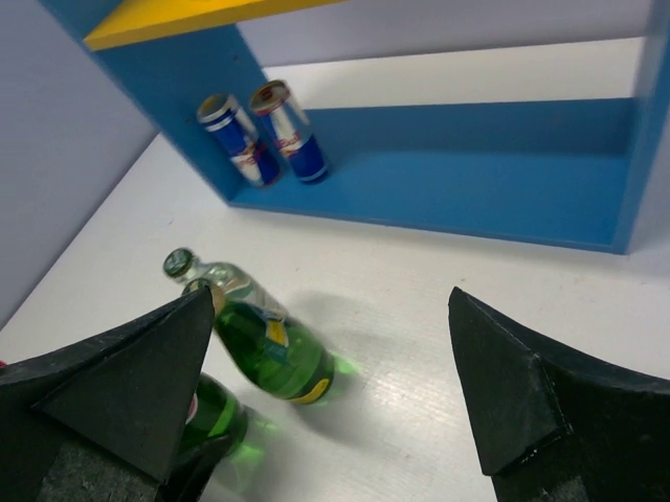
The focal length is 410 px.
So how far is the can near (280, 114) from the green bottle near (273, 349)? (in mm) 277 mm
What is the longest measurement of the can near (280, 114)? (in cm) 13.8 cm
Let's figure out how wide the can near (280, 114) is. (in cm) 4.8 cm
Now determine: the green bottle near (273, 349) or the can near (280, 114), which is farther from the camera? the can
